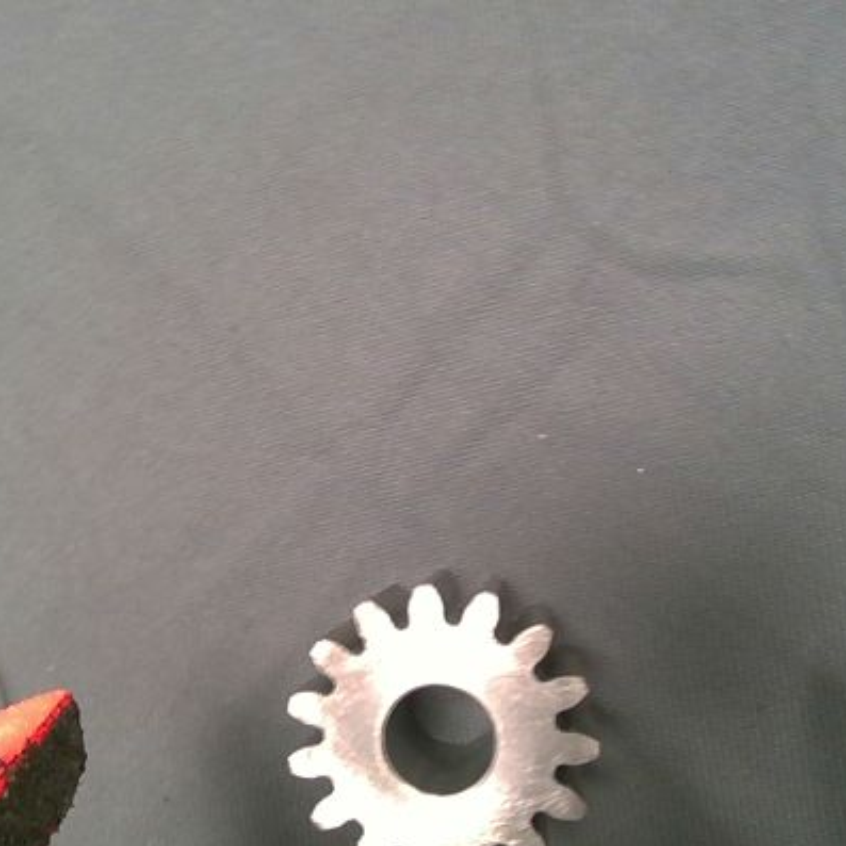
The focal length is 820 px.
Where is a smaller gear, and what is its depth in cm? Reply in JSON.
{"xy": [350, 751], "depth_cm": 11.2}
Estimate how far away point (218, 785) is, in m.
0.140
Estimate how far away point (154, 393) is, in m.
0.139
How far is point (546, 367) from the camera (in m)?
0.130
